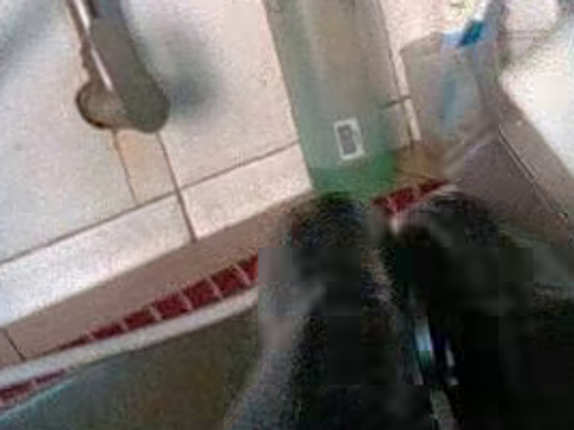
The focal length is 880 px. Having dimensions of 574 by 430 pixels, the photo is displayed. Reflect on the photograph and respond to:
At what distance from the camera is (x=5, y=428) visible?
0.46 metres

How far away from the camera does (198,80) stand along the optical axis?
1.878 ft

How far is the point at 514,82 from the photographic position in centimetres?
10.3

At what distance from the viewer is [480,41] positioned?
0.58 metres

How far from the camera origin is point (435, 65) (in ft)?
1.94

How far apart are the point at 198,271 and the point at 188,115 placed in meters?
0.11

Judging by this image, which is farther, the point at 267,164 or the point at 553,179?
the point at 267,164

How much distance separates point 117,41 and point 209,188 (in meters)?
0.14

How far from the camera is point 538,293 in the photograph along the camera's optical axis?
2.90 inches

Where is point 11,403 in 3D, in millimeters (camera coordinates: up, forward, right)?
(-96, 460, -140)

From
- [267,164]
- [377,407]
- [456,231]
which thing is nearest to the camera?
[377,407]

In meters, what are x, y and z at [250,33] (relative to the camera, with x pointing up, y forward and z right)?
(0.121, 0.585, -0.023)

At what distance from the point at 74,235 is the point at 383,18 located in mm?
269

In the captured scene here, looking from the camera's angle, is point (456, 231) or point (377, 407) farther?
point (456, 231)

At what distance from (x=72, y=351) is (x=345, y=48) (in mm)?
246

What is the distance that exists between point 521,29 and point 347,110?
0.17 meters

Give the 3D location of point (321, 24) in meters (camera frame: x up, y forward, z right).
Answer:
(0.119, 0.543, 0.022)

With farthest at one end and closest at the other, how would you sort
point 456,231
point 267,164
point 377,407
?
1. point 267,164
2. point 456,231
3. point 377,407

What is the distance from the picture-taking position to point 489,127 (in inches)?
4.55

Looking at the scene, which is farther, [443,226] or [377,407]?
[443,226]

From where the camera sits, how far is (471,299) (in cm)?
7.4

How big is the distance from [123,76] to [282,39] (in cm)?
11.8

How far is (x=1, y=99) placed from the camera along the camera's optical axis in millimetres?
516
